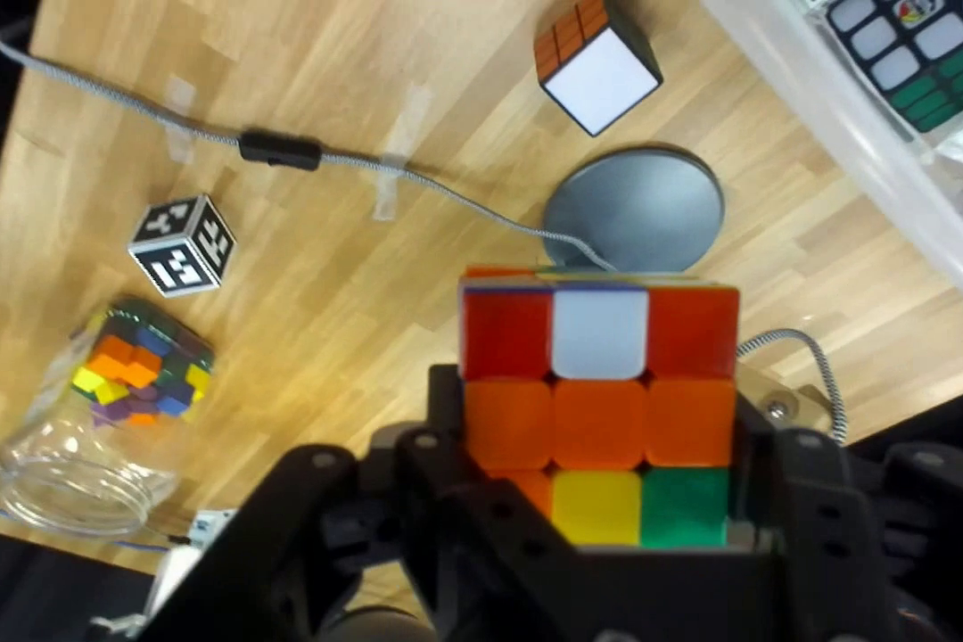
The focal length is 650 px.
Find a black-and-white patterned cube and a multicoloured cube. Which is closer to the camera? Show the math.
Black-and-white patterned cube: pixel (181, 248), depth ≈ 48.9 cm
Multicoloured cube: pixel (596, 350), depth ≈ 13.6 cm
Depths: 13.6 < 48.9
Closer: multicoloured cube
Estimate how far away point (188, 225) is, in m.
0.492
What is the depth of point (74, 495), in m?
0.548
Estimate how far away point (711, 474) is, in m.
0.139
